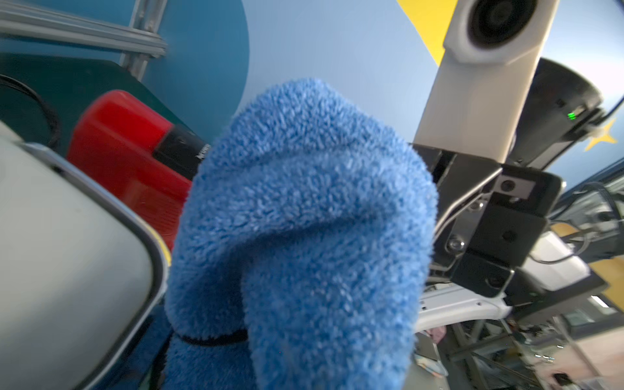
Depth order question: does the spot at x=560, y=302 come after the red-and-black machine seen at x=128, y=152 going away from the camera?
yes
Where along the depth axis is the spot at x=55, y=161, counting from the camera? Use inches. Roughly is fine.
Depth: 4 inches.
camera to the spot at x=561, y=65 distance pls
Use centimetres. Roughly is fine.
The camera is 15 centimetres from the spot at x=561, y=65.
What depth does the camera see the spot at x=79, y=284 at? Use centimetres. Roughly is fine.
Around 8 centimetres.
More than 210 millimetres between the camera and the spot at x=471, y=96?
no
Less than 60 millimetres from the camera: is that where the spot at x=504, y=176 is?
no
